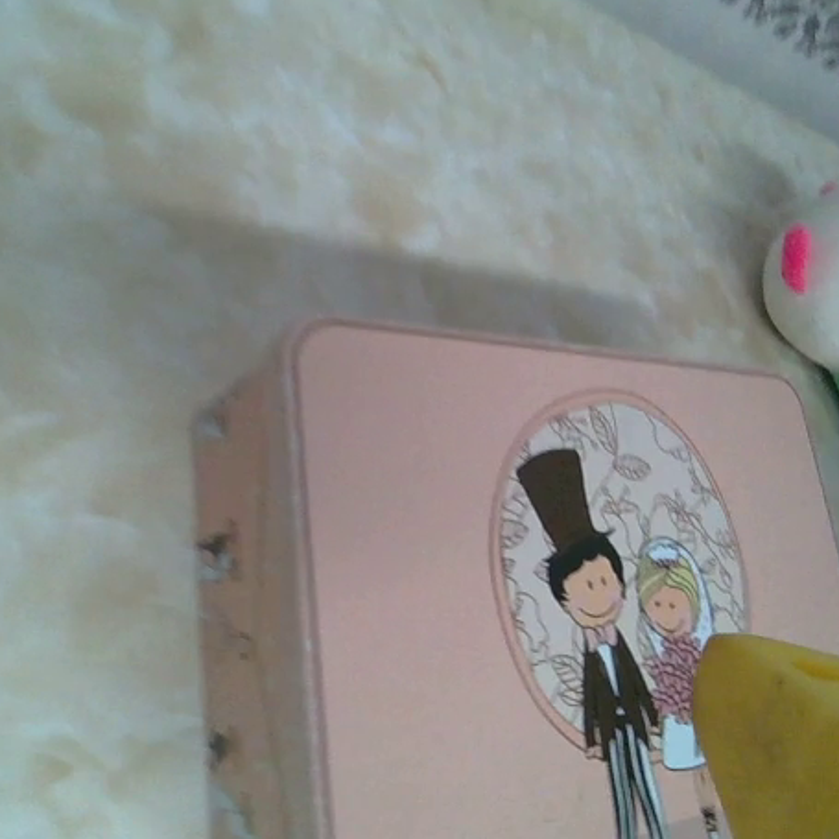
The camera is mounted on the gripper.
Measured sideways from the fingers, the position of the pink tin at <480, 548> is four centimetres to the right.
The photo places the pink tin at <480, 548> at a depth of twenty-one centimetres.
